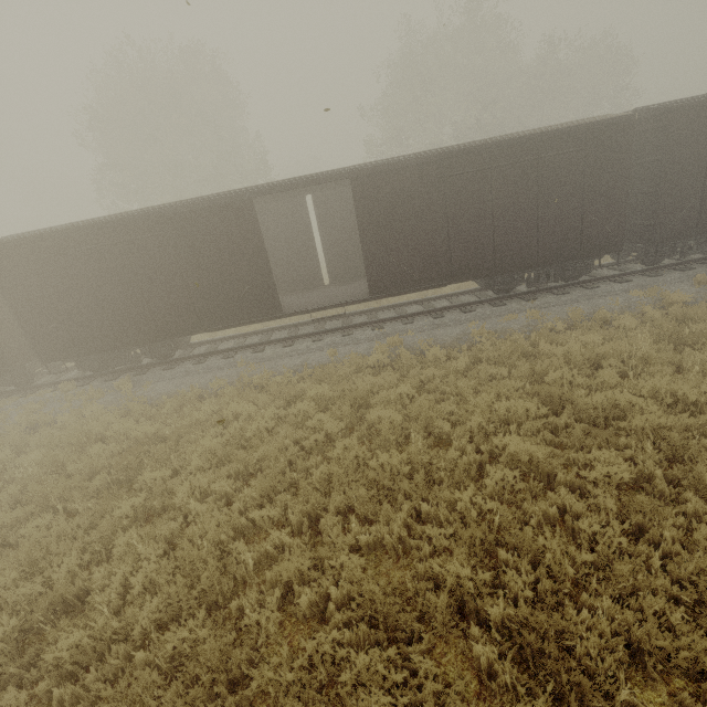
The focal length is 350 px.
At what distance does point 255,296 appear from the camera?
426 inches

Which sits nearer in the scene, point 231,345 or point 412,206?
point 412,206

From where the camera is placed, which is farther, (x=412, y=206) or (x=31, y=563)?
(x=412, y=206)

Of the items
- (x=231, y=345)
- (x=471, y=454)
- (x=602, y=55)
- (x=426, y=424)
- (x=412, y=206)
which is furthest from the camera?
(x=602, y=55)

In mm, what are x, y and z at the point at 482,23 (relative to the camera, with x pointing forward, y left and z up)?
(24219, -8817, 22592)

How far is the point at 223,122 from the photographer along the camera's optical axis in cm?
3034

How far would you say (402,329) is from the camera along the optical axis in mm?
11539

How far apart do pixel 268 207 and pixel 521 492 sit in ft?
39.9

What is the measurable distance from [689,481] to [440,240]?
787 centimetres

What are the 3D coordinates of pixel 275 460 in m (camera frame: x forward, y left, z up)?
(6.90, 1.52, -2.08)

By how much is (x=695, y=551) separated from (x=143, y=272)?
42.0ft

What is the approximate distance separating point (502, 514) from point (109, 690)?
479 centimetres

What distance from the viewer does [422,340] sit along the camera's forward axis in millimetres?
9922

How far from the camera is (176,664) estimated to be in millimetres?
3924

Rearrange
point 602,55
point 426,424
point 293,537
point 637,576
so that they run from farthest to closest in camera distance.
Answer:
1. point 602,55
2. point 426,424
3. point 293,537
4. point 637,576

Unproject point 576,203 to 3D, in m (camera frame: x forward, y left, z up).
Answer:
(10.34, -6.51, 4.38)

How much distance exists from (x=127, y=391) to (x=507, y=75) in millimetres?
33665

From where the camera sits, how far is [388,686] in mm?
3369

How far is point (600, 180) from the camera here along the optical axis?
1014 cm

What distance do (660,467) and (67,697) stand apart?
7936 mm

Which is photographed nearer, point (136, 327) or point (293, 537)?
point (293, 537)

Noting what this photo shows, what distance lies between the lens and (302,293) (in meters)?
13.6

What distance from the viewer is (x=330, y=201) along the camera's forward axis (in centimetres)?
1307
